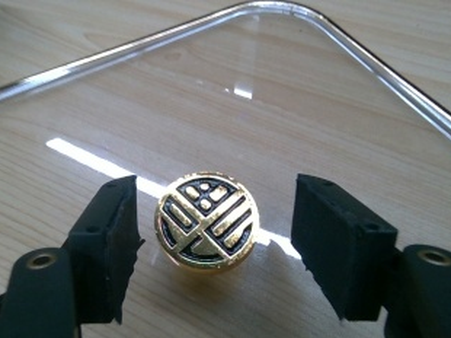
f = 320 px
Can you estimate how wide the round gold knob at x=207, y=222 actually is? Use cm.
3.2 cm

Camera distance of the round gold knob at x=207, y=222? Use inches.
Somewhere near 3.9 in.

